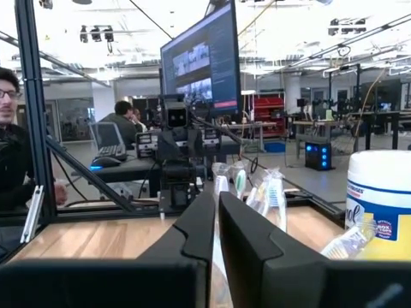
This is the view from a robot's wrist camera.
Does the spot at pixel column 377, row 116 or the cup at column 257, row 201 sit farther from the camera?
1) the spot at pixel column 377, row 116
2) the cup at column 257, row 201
1) the spot at pixel column 377, row 116
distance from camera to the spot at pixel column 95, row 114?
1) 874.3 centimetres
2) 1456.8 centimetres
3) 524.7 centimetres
3) 524.7 centimetres
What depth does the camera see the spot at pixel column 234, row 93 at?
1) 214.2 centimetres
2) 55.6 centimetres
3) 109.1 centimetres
3) 109.1 centimetres
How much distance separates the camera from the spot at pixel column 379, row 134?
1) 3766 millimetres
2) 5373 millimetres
2) 5373 millimetres
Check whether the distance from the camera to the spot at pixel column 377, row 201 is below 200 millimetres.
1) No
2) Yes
1) No
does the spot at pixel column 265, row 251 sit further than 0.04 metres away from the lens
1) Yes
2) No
1) Yes
